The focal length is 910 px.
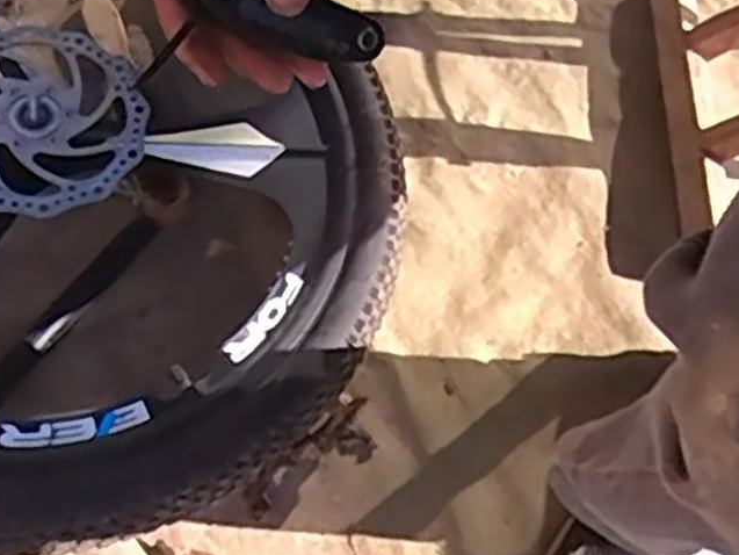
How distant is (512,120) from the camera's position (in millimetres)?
791

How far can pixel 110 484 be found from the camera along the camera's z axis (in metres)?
0.54

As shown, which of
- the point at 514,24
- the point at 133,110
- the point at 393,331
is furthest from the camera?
the point at 514,24

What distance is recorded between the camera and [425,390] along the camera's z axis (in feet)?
2.25

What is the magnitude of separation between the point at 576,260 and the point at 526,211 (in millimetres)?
54

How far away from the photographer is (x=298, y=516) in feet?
2.13

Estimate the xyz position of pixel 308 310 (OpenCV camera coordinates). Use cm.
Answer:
(-4.3, 2.2, 63.3)

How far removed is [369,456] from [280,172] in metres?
0.21

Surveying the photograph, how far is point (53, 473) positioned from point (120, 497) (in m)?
0.04

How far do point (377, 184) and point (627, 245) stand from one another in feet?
0.70

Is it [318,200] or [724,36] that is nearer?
[318,200]

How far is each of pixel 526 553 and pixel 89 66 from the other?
0.44 m

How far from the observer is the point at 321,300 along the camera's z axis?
0.64 metres

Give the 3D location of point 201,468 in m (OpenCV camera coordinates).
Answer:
(-0.101, 0.112, 0.555)

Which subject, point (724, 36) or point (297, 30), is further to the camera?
point (724, 36)

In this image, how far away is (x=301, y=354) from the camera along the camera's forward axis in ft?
2.00

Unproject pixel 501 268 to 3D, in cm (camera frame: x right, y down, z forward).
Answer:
(10.2, -0.9, 74.1)

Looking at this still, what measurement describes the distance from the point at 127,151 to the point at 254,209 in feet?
0.54

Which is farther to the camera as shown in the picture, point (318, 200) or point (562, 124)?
point (562, 124)

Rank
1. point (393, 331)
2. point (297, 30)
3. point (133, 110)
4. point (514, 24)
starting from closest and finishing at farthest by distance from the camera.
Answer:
point (297, 30)
point (133, 110)
point (393, 331)
point (514, 24)

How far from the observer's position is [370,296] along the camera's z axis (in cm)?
64.1

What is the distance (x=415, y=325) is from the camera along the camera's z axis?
724 millimetres

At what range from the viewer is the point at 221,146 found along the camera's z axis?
2.198ft
